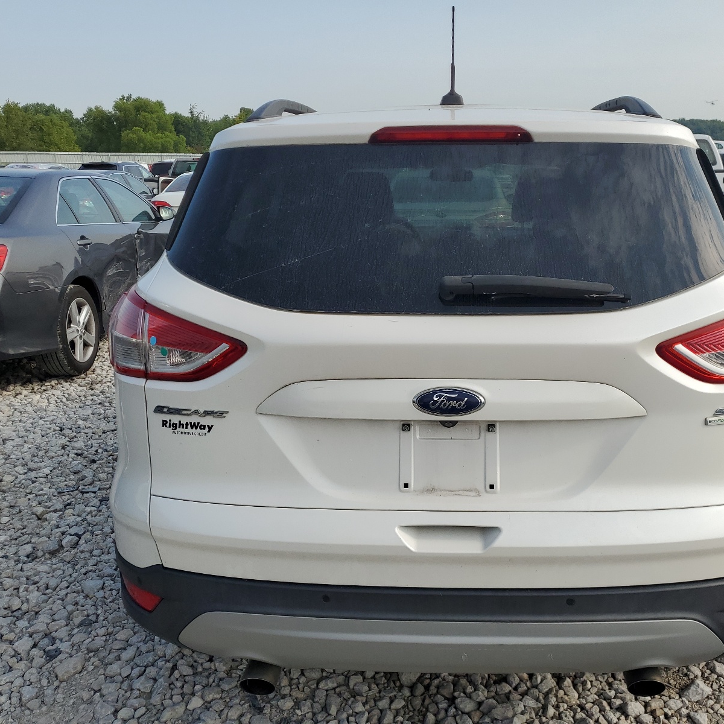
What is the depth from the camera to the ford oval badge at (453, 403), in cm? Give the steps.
Opposite edges: (412, 401), (484, 401)
Actual span parallel to the image plane ≈ 14.7 cm
Span in the image = 484 - 412 = 72 px
Focal length ≈ 720 px
Depth = focal length × actual span / span in the image = 720 × 14.7 / 72 = 147.0 cm
